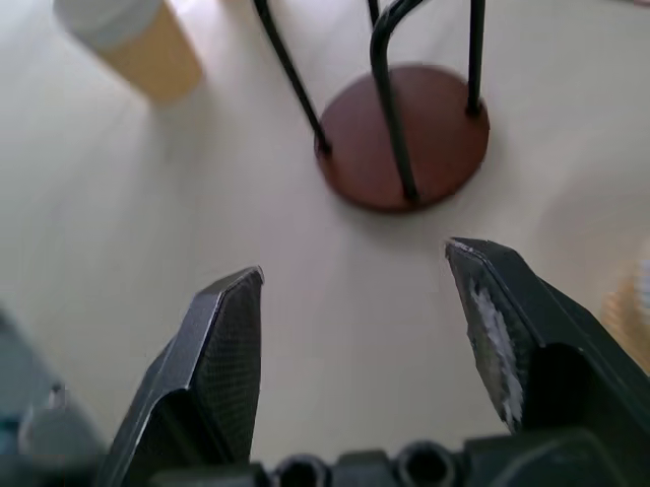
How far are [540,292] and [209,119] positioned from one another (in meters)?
0.27

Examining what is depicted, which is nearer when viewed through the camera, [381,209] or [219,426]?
[219,426]

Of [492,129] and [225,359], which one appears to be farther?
[492,129]

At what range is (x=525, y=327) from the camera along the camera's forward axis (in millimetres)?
63

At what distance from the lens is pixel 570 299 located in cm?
6.5

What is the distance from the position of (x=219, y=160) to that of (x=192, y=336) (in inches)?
8.55

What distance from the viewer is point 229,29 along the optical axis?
32.2cm

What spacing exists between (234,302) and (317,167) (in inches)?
6.90

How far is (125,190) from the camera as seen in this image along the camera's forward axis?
0.904 feet

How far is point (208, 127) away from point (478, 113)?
17.9 cm

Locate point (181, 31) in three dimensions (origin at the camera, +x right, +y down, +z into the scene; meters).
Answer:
(-0.101, -0.154, 0.290)

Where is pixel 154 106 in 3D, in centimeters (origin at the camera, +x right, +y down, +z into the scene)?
(-12.5, -10.5, 30.3)

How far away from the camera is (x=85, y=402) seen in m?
0.23

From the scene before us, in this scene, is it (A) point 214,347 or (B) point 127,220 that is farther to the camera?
(B) point 127,220

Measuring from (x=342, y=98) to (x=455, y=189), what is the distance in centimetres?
9.7

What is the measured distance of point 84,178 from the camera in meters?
0.29

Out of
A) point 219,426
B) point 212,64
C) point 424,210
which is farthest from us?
point 212,64

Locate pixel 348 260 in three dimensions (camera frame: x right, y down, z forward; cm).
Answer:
(1.6, 0.9, 21.7)

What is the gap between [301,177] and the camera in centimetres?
24.6

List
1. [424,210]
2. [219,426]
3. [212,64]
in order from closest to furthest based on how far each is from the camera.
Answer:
[219,426]
[424,210]
[212,64]

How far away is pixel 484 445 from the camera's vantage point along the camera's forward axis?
5.4 cm

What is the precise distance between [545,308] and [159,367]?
0.06 m

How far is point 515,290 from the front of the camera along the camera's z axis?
0.222 feet
